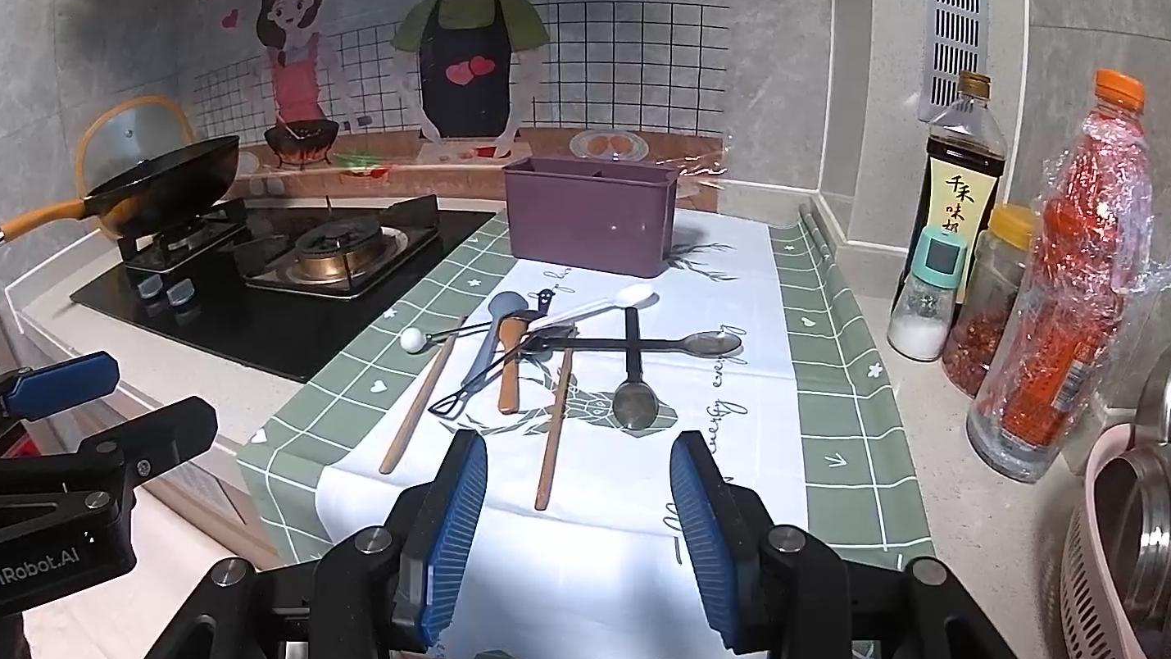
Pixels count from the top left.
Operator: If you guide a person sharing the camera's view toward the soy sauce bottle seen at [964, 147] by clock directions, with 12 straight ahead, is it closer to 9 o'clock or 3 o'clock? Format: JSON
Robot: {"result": "3 o'clock"}
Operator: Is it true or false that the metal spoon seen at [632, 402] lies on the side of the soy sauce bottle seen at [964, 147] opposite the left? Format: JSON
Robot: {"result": "false"}
